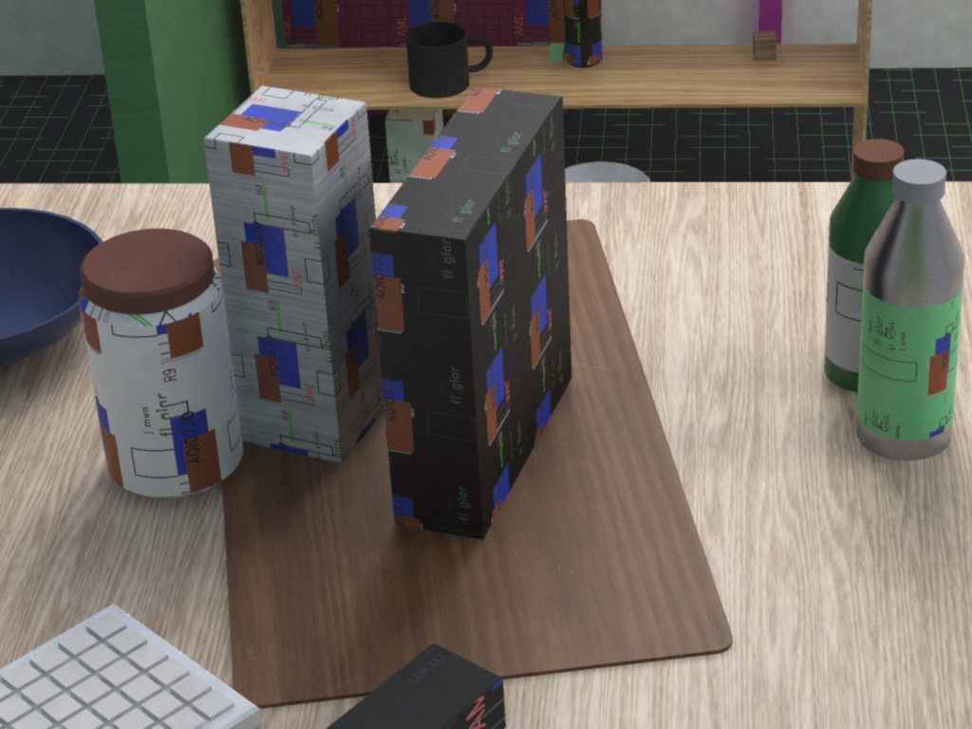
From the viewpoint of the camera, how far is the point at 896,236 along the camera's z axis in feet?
4.444

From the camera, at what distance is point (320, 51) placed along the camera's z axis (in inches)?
136.15

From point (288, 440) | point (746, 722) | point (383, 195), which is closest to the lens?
point (746, 722)

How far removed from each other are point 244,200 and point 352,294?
94 millimetres

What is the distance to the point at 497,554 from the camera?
53.58 inches

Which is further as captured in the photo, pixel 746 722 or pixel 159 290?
pixel 159 290

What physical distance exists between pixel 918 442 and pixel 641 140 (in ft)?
7.573

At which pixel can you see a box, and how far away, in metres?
(474,308), 1.294 metres

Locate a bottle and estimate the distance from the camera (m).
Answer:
(910, 321), 1.369 m

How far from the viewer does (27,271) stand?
163.9 centimetres

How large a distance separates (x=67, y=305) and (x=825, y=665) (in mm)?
611

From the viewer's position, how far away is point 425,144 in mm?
3382

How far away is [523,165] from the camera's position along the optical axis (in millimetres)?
1344

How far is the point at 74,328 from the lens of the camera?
1555mm

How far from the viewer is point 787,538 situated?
136.5cm

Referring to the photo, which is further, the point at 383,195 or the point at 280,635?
the point at 383,195

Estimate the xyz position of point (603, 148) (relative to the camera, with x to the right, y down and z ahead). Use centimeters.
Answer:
(18.4, -33.8, 367.5)

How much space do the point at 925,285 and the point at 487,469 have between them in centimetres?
27.4

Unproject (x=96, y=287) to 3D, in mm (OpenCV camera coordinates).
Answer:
(-224, -45, 1351)
